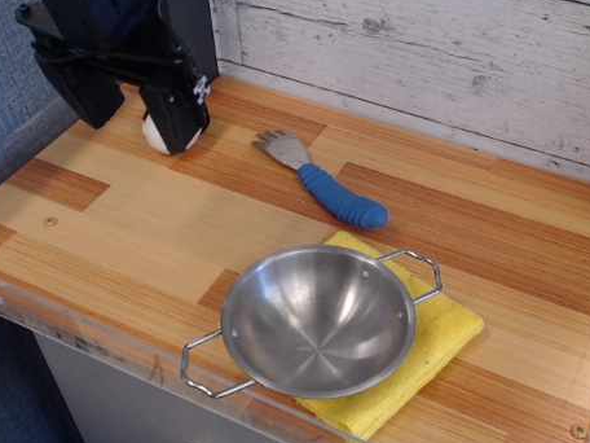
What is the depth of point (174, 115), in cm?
37.9
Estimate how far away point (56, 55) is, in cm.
39.2
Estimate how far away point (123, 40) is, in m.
0.37
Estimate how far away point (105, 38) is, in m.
0.36
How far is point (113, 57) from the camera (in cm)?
36.5
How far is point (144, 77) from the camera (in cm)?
37.9
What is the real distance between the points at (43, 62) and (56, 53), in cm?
0.8
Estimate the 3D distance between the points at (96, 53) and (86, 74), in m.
0.05
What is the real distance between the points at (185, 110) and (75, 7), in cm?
6.9
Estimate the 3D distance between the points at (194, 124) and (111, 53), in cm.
6.2
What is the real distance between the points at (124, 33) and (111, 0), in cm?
1.8
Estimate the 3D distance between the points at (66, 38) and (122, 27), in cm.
2.8
